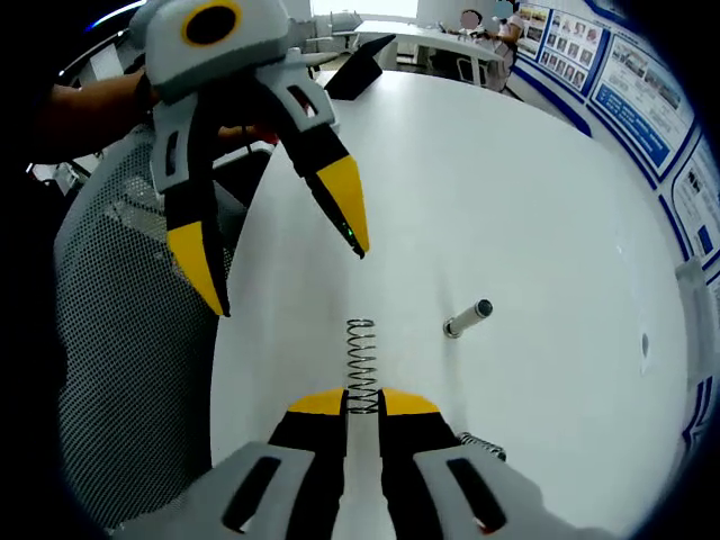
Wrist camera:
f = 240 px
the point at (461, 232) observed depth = 22 cm
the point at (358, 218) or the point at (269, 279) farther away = the point at (269, 279)
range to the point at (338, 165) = 11 cm
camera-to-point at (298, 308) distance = 19 cm
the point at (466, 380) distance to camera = 16 cm
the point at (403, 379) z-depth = 17 cm
